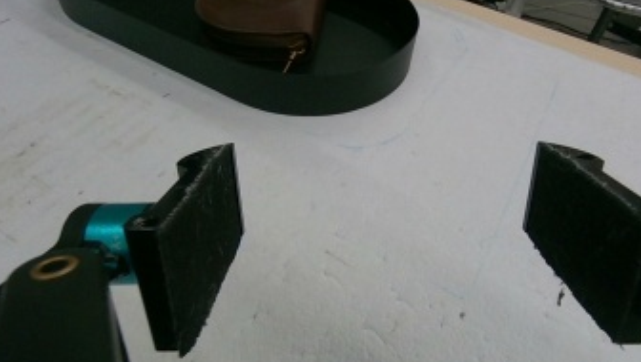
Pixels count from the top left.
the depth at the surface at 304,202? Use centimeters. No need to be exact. approximately 21 centimetres
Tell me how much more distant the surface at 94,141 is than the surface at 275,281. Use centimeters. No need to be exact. approximately 5 centimetres
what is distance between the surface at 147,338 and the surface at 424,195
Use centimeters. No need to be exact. approximately 14 centimetres
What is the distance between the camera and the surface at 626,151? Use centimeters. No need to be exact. approximately 24 centimetres
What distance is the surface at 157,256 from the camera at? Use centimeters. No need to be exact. approximately 7 centimetres
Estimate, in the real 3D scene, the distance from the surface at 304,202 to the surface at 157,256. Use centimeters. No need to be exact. approximately 14 centimetres
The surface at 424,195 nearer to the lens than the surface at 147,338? no
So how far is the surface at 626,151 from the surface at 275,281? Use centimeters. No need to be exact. approximately 23 centimetres
